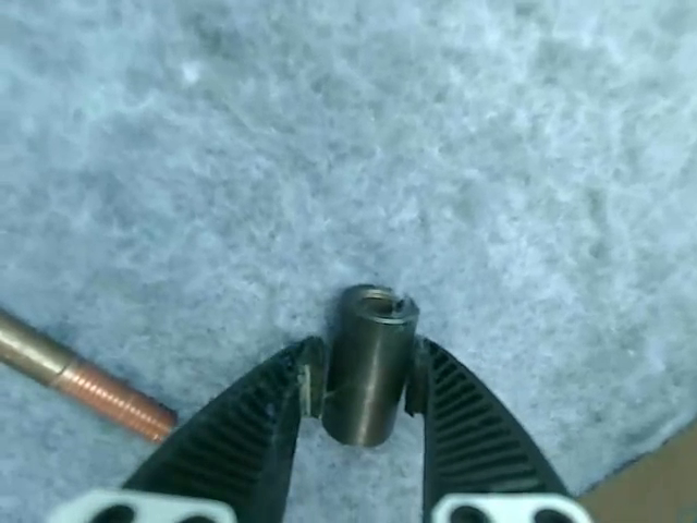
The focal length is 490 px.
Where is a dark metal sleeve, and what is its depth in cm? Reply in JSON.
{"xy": [369, 350], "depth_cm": 10.5}
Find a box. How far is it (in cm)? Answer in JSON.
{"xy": [663, 478], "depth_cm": 12.3}
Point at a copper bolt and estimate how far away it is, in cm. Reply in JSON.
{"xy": [82, 384], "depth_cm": 11.7}
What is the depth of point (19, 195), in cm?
10.8
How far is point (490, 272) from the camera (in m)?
0.112
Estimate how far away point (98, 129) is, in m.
0.102
